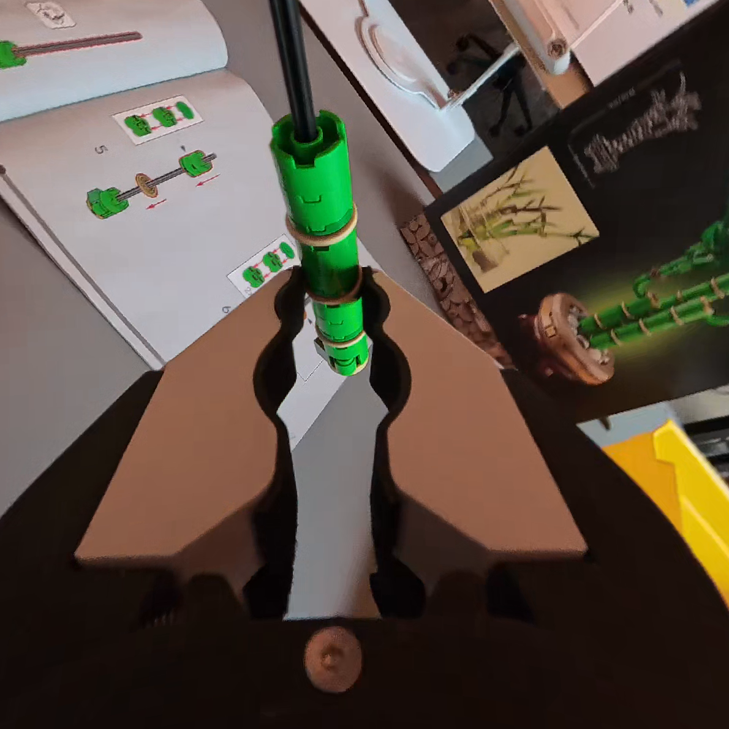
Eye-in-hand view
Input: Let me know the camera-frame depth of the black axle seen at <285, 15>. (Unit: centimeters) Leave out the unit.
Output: 7.3
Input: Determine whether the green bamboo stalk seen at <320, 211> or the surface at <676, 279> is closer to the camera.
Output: green bamboo stalk seen at <320, 211>
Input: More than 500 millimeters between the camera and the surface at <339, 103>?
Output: No.
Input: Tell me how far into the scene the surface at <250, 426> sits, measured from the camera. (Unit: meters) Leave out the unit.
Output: 0.083
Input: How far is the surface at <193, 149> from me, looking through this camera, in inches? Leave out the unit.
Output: 10.1
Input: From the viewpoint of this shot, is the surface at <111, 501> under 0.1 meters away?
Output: Yes.
